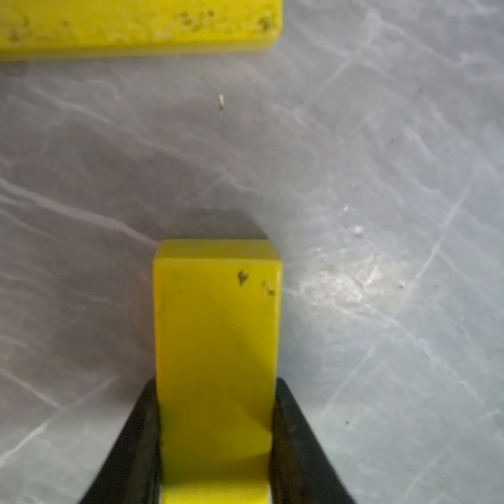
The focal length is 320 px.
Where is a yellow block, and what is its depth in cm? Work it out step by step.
Pixel: (216, 280)
Endpoints: (157, 374), (275, 374)
Size in the image = 275 - 157 = 118 px
Actual size ≈ 2.9 cm
Distance = focal length * actual size / size in the image = 320 * 2.9 / 118 = 7.9 cm
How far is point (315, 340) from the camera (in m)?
0.093
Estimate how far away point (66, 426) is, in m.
0.100
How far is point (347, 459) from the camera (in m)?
0.104
